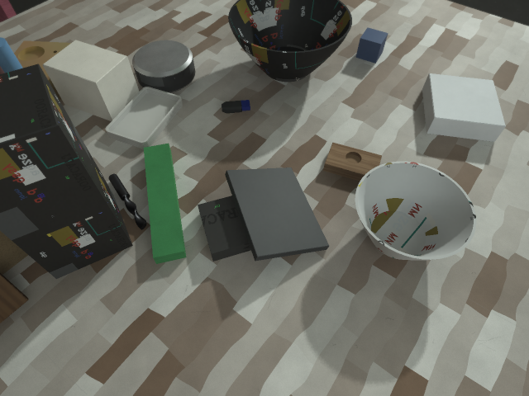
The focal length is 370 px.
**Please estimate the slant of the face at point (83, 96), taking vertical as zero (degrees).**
0°

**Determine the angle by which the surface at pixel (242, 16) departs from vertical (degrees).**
26°

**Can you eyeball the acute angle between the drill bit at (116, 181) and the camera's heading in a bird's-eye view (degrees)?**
36°

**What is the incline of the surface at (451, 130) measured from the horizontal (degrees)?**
90°

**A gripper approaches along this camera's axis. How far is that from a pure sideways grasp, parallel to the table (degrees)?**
55°

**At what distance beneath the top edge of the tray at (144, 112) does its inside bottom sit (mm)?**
10 mm

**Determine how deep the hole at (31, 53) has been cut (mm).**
7 mm

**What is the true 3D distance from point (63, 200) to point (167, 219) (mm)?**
114 mm

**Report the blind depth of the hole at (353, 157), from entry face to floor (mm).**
5 mm

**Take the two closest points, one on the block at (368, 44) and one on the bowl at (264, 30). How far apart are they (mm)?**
44 mm

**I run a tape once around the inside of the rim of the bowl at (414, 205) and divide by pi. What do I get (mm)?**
107 mm

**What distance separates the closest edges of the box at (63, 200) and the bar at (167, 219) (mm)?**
22 mm

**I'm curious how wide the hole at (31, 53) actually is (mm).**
36 mm

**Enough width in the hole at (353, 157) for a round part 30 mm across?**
Nope

